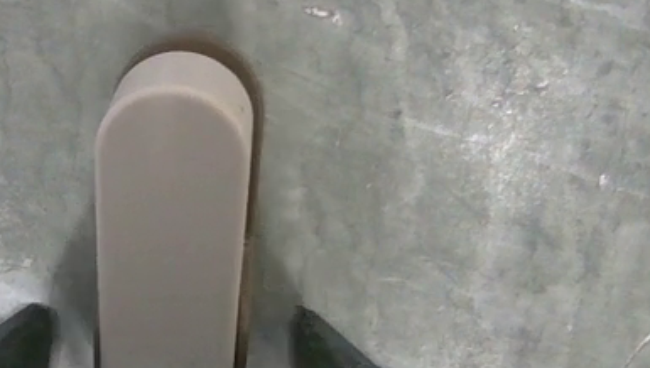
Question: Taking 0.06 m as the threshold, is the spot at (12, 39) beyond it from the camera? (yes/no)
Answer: yes

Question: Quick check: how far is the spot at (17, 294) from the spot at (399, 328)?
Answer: 0.080 m

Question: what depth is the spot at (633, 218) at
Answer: 0.155 m

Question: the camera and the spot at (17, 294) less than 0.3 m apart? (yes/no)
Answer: yes

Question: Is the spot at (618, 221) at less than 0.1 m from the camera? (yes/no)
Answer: no

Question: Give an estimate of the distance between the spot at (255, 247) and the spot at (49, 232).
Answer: 0.042 m

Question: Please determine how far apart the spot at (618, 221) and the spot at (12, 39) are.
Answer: 0.123 m

